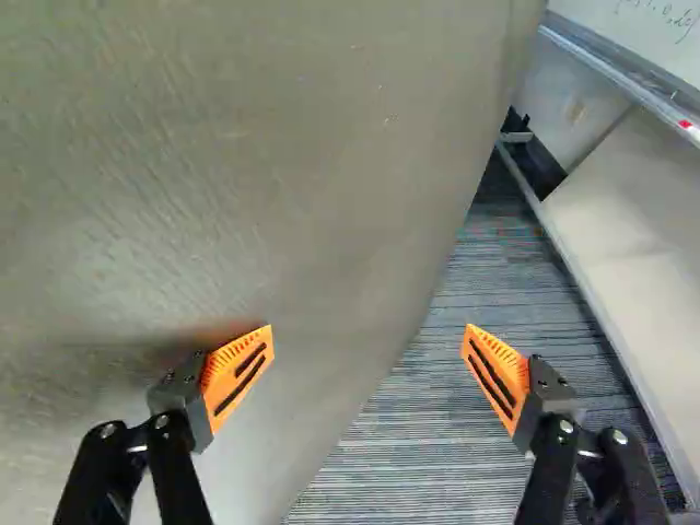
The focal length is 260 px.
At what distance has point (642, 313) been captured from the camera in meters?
0.859

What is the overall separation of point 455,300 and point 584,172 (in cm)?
79.0

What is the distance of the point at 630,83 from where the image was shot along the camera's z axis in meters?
0.711

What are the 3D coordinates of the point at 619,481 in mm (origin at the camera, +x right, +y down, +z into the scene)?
(89, 72, 85)

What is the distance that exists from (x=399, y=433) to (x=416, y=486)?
137mm

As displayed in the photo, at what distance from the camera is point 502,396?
0.436 feet

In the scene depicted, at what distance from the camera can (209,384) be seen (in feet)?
0.404

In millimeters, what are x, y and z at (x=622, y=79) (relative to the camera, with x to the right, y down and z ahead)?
(774, -568, 732)

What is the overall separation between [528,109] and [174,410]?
2.265 metres

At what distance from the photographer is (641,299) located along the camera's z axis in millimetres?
870

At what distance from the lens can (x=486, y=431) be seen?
2.689 feet

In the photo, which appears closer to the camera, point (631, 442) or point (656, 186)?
point (631, 442)

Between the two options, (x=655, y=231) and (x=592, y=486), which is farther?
(x=655, y=231)

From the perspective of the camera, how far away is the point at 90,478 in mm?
83

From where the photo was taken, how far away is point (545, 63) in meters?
1.498

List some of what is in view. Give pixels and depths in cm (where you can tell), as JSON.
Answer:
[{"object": "ledge", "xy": [623, 69], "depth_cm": 76.0}, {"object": "door", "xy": [241, 175]}]

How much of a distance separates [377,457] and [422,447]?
0.463 feet

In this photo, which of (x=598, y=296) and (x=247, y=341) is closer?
(x=247, y=341)
